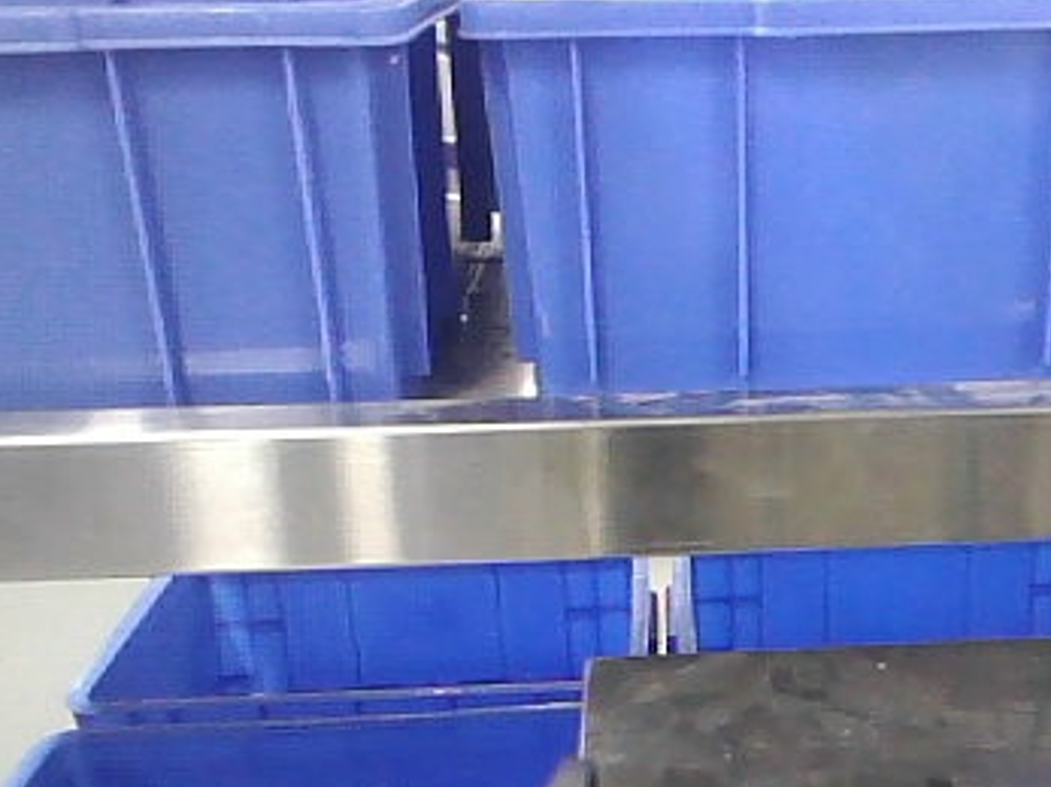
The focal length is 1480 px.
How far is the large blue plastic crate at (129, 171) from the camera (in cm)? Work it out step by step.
Real size ≈ 16.0 cm
Opposite edges: (124, 6), (137, 403)
Size in pixels = √((137 - 124)² + (403 - 6)²) = 397 px
Depth = focal length × real size / size in pixels = 1480 × 16.0 / 397 = 59.6 cm
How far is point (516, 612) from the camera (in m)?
1.490
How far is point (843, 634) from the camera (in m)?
1.430
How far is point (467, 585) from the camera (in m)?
1.489
